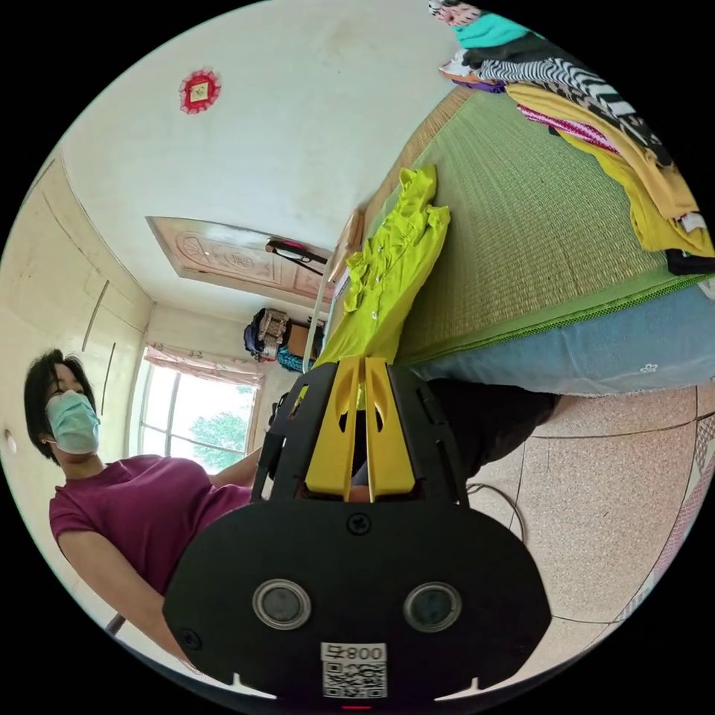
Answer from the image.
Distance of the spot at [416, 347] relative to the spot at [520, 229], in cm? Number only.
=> 27.4
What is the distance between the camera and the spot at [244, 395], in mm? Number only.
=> 3393
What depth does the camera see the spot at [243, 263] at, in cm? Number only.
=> 194.6
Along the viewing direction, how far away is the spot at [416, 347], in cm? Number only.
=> 39.7
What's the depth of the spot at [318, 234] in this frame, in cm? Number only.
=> 144.8
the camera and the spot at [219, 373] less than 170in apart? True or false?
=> true
